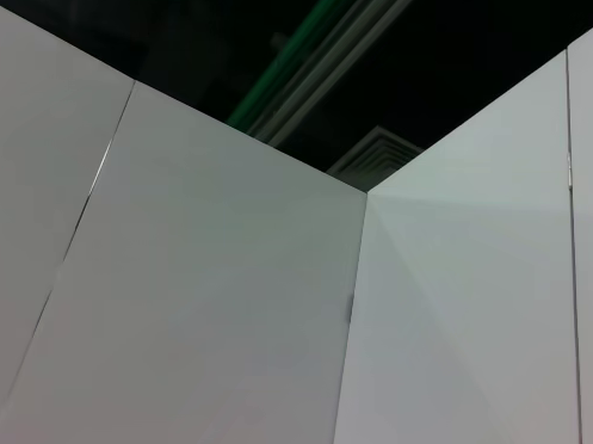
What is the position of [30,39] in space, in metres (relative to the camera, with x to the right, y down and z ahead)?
(-0.303, -0.208, 0.842)

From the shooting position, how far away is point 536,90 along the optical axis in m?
0.765

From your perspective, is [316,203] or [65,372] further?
[316,203]

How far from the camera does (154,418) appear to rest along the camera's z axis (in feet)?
2.484

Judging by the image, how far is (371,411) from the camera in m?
0.826

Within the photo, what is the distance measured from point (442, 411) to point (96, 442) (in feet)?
1.111

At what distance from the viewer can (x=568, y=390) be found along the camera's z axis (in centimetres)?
57.9

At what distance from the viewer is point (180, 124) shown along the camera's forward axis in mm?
903

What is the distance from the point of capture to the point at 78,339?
74.6 centimetres

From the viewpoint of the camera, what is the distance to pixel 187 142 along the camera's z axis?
89.8 centimetres

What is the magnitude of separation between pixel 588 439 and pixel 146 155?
1.848 ft

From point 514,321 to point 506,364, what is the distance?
1.60 inches

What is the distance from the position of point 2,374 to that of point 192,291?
8.29 inches

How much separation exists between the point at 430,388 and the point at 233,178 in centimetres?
35.6

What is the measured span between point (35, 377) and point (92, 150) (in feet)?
0.842

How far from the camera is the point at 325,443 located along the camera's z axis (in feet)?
2.763

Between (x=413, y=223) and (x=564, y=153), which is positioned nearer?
(x=564, y=153)

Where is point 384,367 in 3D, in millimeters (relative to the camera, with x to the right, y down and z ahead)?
(102, 167, 835)

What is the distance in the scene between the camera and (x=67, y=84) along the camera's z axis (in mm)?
844

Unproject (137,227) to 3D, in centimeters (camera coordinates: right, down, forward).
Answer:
(-17.8, 0.6, 82.2)

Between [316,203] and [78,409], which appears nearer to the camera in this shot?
[78,409]
